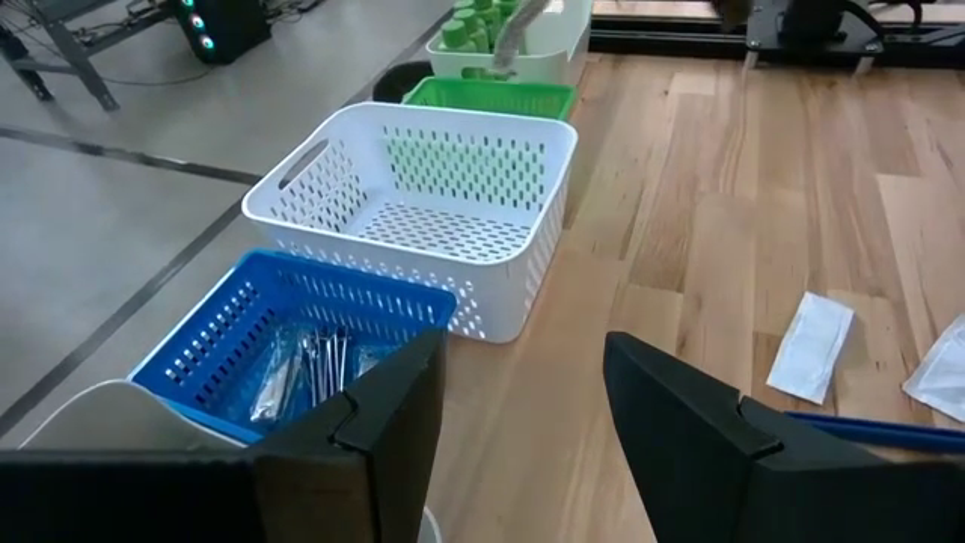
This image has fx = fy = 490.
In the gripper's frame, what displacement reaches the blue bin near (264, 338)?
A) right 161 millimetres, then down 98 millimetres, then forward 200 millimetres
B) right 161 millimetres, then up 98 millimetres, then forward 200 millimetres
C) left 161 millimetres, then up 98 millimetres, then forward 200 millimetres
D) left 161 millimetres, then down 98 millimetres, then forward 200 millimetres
D
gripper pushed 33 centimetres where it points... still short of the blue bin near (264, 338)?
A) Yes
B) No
B
